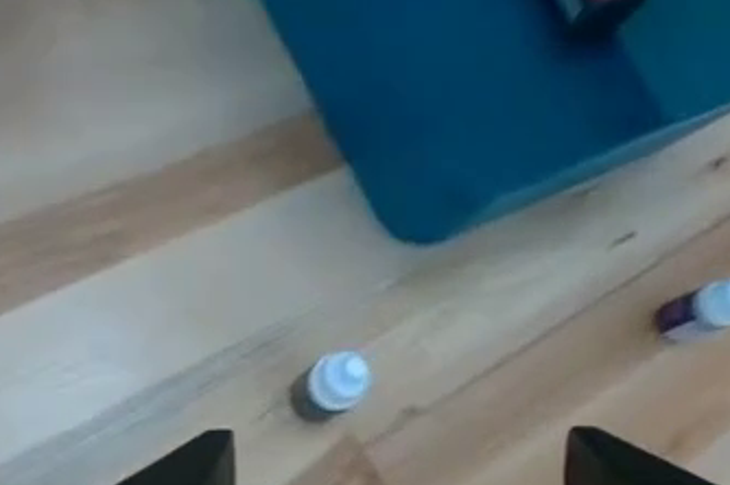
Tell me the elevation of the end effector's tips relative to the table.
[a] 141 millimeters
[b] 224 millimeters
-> a
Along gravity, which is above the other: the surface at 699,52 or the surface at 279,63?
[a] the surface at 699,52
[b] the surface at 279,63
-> a
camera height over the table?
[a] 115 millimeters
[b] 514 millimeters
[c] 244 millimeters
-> c
